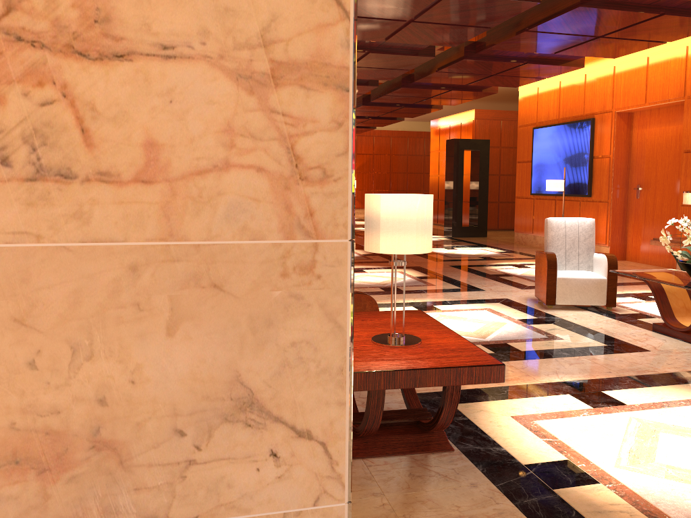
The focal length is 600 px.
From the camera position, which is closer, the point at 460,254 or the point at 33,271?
the point at 33,271

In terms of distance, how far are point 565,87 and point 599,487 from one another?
418 inches

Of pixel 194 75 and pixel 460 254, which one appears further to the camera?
pixel 460 254

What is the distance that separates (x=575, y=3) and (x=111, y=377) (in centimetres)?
682

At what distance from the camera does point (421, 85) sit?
40.1 ft

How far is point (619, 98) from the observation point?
10361 millimetres

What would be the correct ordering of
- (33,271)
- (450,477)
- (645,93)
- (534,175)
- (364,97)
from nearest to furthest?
1. (33,271)
2. (450,477)
3. (645,93)
4. (534,175)
5. (364,97)

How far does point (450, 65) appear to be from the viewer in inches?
387

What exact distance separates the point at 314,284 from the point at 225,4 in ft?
1.97

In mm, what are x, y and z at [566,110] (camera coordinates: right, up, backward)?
(4375, 2472, -11837)

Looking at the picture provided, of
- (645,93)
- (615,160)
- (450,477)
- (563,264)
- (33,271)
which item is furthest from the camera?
(615,160)

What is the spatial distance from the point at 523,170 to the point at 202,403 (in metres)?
13.0

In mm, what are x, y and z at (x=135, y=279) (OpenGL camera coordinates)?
(-420, -89, -1196)

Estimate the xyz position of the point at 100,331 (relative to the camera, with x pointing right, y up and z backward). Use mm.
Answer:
(-486, -192, -1189)

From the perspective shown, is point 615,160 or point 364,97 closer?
point 615,160

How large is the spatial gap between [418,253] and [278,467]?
1645 millimetres

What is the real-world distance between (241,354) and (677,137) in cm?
1019

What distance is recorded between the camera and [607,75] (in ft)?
35.0

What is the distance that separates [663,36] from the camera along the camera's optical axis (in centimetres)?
776

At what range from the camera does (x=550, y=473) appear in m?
2.75

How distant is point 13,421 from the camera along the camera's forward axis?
1.16 meters

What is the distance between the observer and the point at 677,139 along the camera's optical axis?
379 inches

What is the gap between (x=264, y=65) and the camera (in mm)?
1224
